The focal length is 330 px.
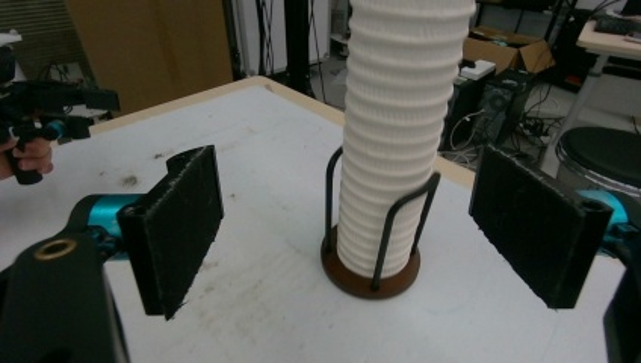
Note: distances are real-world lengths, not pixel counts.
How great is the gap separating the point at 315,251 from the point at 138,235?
313 mm

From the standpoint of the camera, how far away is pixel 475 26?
2892mm

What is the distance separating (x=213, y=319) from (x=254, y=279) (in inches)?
2.16

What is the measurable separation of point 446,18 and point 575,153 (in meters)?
1.005

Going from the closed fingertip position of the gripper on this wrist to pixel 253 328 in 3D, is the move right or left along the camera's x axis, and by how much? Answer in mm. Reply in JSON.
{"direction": "left", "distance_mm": 71}

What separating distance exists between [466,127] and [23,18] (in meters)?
2.715

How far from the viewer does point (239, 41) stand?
202.7 cm

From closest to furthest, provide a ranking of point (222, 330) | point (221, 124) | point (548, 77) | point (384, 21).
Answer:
point (384, 21) → point (222, 330) → point (221, 124) → point (548, 77)

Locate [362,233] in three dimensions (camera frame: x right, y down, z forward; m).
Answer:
(0.037, 0.048, 0.297)

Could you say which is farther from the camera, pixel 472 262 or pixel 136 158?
pixel 136 158

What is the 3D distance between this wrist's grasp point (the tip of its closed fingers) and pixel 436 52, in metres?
0.130

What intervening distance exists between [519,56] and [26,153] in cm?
253.3

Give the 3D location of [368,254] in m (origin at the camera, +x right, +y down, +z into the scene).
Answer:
(0.044, 0.070, 0.309)

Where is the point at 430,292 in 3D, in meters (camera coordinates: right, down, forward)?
(0.110, 0.113, 0.330)

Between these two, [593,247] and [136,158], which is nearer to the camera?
[593,247]

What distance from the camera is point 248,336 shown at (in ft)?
0.961

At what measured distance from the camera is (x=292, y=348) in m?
0.285

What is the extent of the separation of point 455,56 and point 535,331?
0.261 m

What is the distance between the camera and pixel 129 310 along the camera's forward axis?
31.1 centimetres

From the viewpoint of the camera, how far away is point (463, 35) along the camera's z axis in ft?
0.649

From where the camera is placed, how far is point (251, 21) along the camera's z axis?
6.468ft

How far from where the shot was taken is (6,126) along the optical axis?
1.027 feet

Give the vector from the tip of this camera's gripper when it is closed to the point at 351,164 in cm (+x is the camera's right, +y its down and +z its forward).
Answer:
(1.6, -2.0, 15.4)

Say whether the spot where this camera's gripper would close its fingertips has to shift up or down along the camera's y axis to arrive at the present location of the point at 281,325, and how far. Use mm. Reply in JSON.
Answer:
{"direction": "down", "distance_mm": 127}

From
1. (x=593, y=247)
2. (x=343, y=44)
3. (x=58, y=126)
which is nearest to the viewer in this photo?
(x=593, y=247)

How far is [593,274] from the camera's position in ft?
1.145
